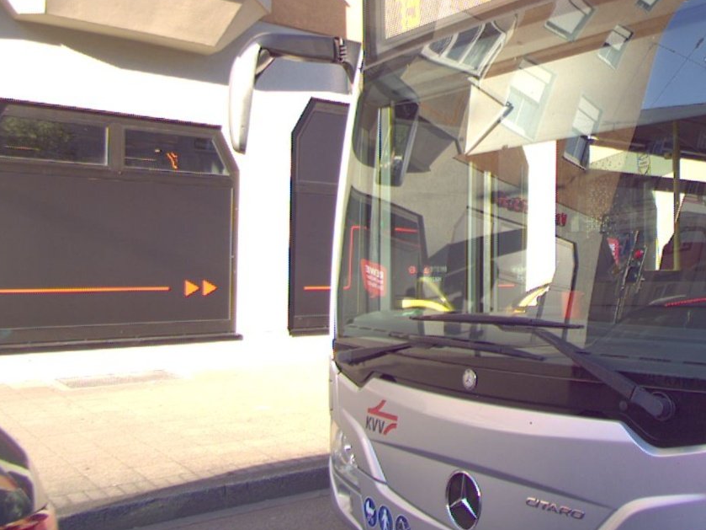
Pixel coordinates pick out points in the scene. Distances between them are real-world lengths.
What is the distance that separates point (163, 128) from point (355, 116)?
6.16m

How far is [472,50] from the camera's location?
11.1 ft

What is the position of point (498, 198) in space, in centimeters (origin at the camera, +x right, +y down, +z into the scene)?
(84, -37, 474)

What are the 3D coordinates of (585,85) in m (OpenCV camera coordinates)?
(0.86, -0.64, 3.01)

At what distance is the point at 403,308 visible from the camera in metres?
3.65

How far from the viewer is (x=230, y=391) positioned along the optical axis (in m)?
8.33

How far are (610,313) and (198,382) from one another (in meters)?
6.51

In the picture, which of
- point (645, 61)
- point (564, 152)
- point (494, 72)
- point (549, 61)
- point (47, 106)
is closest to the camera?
point (645, 61)

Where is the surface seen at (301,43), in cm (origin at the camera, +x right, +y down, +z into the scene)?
(-23, -101, 399)

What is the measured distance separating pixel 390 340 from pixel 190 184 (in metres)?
6.90

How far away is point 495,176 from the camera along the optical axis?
4698 millimetres

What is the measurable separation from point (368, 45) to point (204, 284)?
252 inches

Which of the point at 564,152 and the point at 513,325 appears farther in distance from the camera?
the point at 564,152

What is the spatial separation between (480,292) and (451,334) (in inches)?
58.7

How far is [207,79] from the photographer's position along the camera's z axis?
9.98 metres

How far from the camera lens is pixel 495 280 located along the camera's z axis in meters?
4.65

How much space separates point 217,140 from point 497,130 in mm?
7155

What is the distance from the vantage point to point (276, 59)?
3.99m

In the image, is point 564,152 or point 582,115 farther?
point 564,152

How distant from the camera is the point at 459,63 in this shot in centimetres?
354

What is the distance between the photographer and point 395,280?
4100mm

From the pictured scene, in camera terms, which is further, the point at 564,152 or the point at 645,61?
the point at 564,152

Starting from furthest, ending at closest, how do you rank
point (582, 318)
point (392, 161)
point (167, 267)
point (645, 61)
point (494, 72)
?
point (167, 267), point (392, 161), point (494, 72), point (582, 318), point (645, 61)
